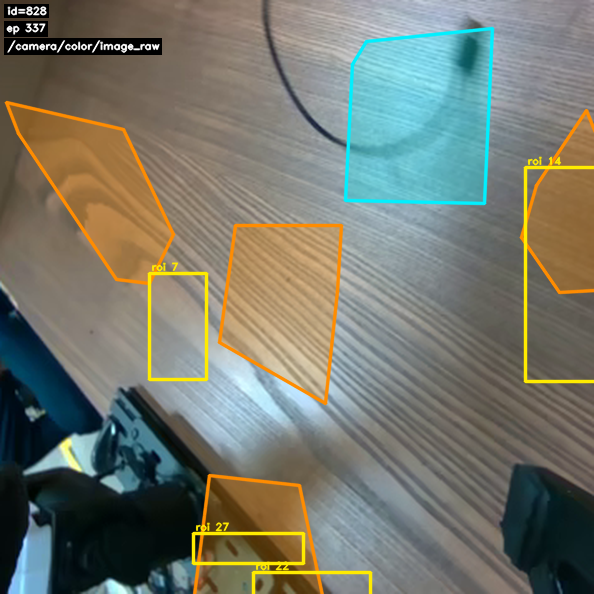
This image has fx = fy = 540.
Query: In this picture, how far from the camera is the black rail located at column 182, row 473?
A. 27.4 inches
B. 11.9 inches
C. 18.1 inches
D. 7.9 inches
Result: C.
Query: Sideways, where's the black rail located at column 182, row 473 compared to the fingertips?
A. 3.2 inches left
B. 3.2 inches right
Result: A.
